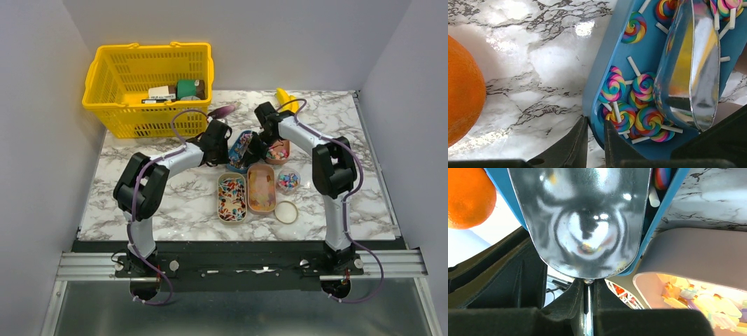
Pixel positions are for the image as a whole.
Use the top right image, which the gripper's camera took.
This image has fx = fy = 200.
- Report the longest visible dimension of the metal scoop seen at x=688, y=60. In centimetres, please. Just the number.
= 9
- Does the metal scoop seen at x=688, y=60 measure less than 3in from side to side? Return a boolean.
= true
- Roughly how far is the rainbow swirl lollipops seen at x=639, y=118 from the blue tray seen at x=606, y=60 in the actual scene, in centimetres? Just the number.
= 6
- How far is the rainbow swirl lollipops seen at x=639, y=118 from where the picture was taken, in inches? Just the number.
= 7
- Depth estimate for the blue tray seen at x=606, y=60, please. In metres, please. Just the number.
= 0.14
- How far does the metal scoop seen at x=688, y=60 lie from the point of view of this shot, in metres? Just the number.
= 0.13
